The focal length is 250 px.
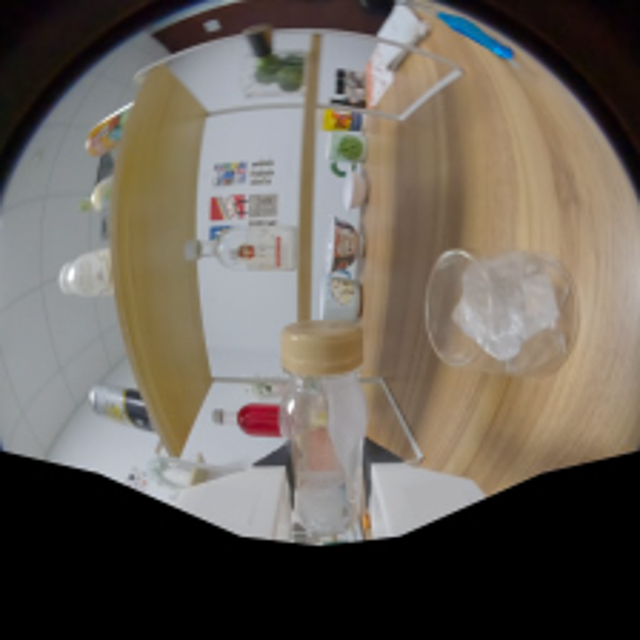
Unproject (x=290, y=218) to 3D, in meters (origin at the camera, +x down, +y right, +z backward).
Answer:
(-0.820, -0.239, -1.857)

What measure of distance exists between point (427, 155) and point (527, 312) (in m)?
0.266

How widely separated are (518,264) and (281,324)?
6.927 ft

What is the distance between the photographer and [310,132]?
0.456ft

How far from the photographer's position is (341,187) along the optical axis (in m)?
1.794

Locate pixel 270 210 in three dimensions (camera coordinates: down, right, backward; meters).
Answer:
(-0.890, -0.398, -1.820)

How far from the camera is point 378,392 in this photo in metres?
0.472

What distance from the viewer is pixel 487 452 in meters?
0.155

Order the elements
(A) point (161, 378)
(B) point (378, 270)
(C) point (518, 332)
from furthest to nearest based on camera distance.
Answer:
(B) point (378, 270), (A) point (161, 378), (C) point (518, 332)

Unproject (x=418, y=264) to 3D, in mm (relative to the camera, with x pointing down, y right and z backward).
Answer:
(-78, 133, -312)

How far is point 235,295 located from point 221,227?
0.600 meters

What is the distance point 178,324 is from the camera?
0.966 feet

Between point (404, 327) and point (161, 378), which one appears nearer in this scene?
point (161, 378)

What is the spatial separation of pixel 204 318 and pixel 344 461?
2.265m

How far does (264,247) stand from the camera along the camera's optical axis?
18.2 cm

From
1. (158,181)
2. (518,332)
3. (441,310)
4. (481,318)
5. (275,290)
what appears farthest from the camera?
(275,290)

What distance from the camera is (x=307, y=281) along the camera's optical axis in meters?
0.179

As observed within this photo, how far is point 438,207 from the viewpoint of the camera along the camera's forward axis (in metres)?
0.246

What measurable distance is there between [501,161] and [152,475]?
1373 millimetres

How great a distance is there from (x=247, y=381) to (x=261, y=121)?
2.119m

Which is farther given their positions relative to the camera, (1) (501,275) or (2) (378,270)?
(2) (378,270)

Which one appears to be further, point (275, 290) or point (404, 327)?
point (275, 290)

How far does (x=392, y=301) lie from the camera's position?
1.348ft
